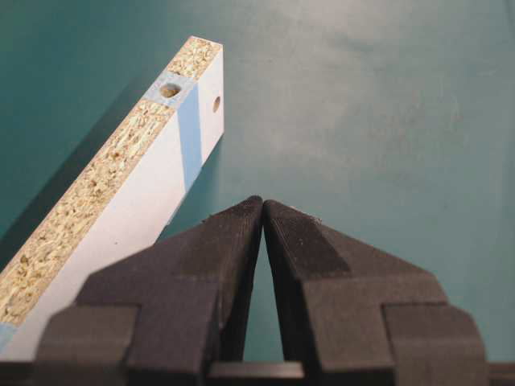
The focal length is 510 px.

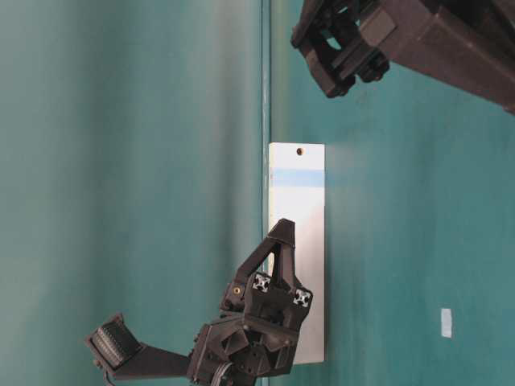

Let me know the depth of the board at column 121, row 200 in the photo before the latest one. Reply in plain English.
Roughly 17.8 centimeters.
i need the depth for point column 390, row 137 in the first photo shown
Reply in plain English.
Roughly 25.9 centimeters from the viewpoint.
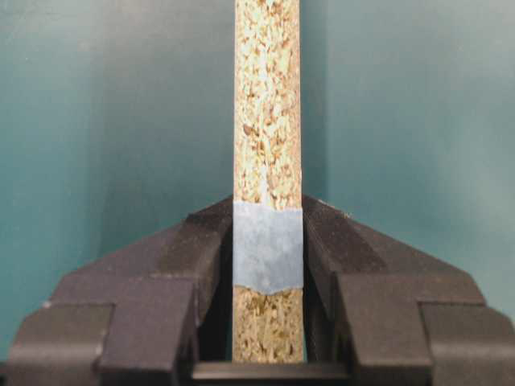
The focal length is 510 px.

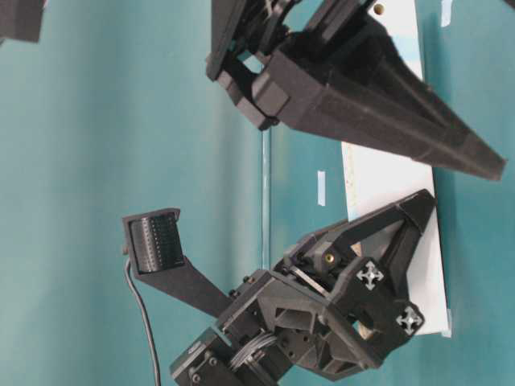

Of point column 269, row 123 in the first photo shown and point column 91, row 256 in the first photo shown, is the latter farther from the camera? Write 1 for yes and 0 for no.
0
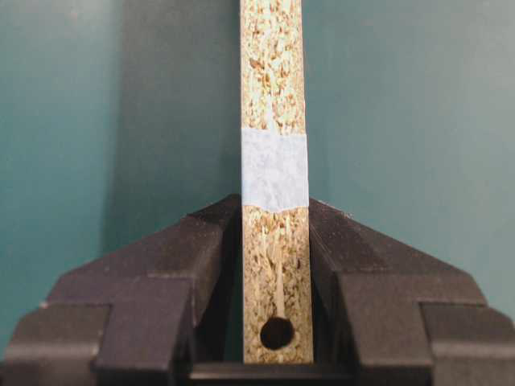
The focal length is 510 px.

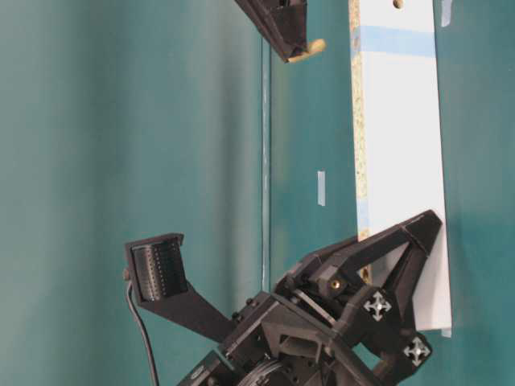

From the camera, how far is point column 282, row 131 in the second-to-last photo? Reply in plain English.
I'd estimate 12.7 centimeters.
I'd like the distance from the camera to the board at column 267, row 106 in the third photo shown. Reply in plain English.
12.4 centimeters from the camera.
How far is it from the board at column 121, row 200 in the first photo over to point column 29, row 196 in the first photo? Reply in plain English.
Best guess: 7.5 centimeters.
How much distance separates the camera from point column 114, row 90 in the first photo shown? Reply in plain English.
Point column 114, row 90 in the first photo shown sits about 27.5 centimeters away.
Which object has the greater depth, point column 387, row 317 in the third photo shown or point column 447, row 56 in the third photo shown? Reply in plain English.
That would be point column 447, row 56 in the third photo shown.
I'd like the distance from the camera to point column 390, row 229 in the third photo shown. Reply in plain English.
Estimated at 16.9 centimeters.
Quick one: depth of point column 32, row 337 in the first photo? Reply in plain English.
Around 15.3 centimeters.
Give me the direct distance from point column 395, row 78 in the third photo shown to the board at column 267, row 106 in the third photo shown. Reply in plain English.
It comes to 7.4 centimeters.
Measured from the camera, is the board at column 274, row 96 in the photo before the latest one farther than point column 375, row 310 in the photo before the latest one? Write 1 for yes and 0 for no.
1
